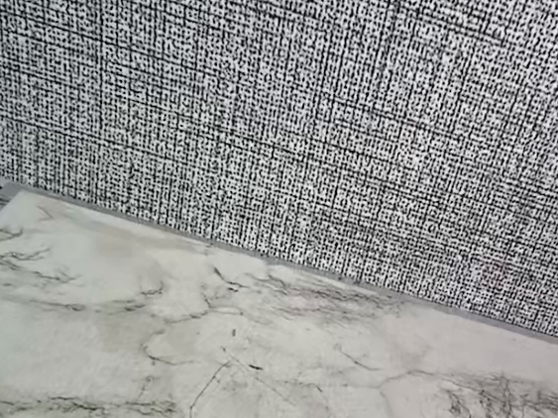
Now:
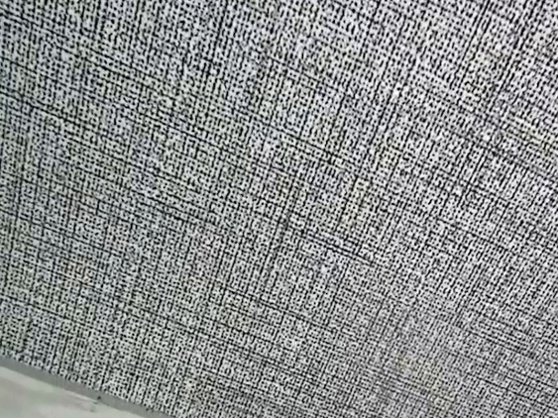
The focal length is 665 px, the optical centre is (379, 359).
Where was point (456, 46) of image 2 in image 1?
out of view
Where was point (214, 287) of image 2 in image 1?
[321, 100]
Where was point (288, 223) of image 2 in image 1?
[401, 2]
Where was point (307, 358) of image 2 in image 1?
[431, 176]
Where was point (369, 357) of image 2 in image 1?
[503, 167]
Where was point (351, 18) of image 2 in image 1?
out of view
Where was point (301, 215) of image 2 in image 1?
out of view
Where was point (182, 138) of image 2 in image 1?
out of view
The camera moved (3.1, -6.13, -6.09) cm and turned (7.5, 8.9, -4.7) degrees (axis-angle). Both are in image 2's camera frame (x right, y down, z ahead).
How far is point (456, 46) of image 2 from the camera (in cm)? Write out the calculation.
Match in image 1: out of view, so can't triangulate
Depth by eye: about 44.7 cm
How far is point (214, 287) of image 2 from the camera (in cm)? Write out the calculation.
Match in image 1: (321, 100)
Lens distortion: small, but non-square pixels can throw off triangulation
Depth by eye: about 54.1 cm
